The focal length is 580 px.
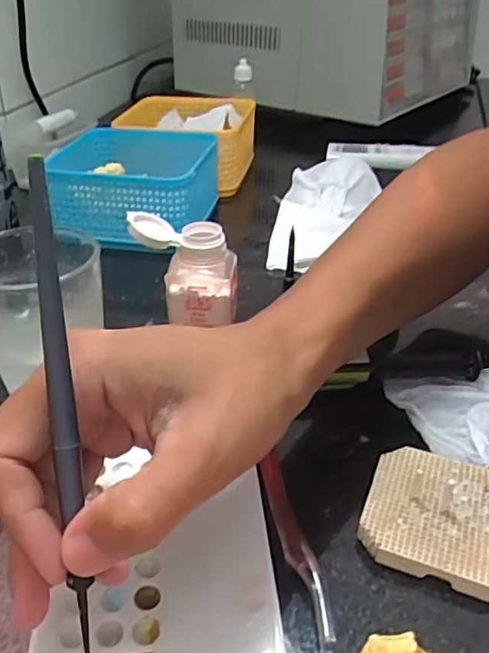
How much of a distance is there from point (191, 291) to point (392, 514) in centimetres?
18.2

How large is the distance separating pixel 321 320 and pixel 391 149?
0.550 meters

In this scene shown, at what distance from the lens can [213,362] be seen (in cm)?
19.8

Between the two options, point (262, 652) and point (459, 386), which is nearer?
point (262, 652)

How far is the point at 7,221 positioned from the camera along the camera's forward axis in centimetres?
52.8

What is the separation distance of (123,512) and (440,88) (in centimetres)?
93.9

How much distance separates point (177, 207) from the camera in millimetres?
475

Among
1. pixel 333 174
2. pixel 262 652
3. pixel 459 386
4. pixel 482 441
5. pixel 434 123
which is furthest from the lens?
pixel 434 123

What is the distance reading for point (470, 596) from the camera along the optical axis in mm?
233

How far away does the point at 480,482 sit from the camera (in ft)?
0.893

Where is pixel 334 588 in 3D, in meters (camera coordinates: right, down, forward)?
(0.037, 0.108, 0.233)

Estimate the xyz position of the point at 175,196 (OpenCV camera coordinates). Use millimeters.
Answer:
(-56, -102, 470)

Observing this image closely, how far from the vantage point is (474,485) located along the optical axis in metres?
0.271

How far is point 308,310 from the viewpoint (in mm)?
240

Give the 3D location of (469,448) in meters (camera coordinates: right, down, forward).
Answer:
(0.115, 0.063, 0.302)

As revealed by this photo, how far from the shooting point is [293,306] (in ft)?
0.791

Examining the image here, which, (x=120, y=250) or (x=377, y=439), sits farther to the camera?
(x=120, y=250)

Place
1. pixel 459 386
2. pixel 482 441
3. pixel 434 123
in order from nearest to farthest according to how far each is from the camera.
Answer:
pixel 482 441, pixel 459 386, pixel 434 123

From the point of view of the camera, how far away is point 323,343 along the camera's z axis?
23.0 cm

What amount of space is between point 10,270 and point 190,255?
110 mm

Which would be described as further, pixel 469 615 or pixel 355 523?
pixel 355 523

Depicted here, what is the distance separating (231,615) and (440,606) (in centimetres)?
8.4

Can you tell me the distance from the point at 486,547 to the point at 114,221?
0.366 meters
